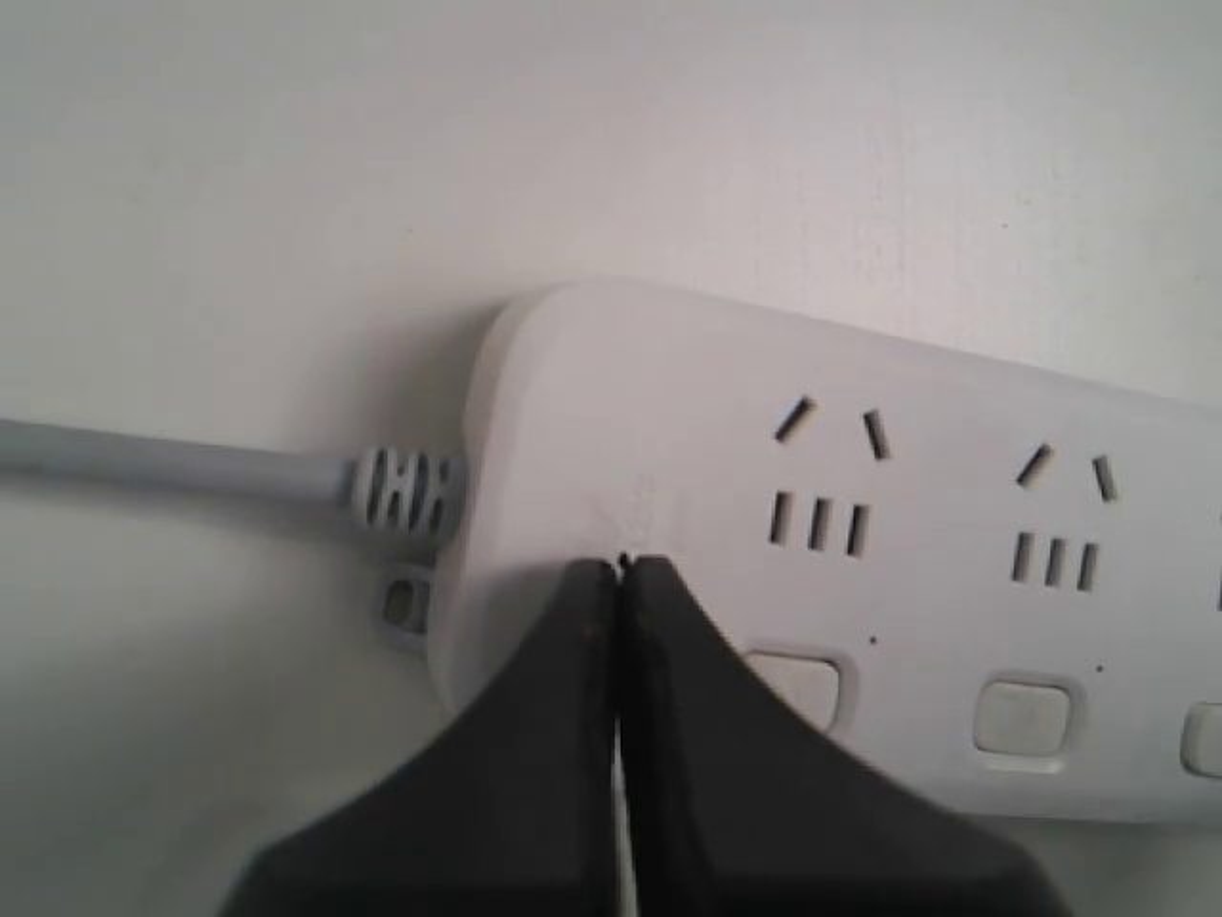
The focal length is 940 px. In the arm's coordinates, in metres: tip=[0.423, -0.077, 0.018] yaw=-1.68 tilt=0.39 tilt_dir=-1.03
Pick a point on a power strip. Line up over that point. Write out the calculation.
Power strip: pixel (961, 553)
Spot straight below the gripper: (547, 582)
Offset right in the image ≈ 0.055 m
Offset up in the image ≈ 0.008 m
Image right, in the arm's axes = (cos(yaw), sin(yaw)) = (cos(-1.68), sin(-1.68)) = (-0.109, -0.994)
Image up, in the arm's axes = (-sin(yaw), cos(yaw)) = (0.994, -0.109)
Move = offset right × image right + offset up × image up = 0.055 × (-0.109, -0.994) + 0.008 × (0.994, -0.109) = (0.002, -0.056) m
Goal = tip + move = (0.423, -0.077) + (0.002, -0.056) = (0.425, -0.133) m
Distance to move = √(0.002² + (-0.056)²) = 0.056 m
Lined up to begin with (within 0.02 m)? 0.056 ≥ 0.02, so no
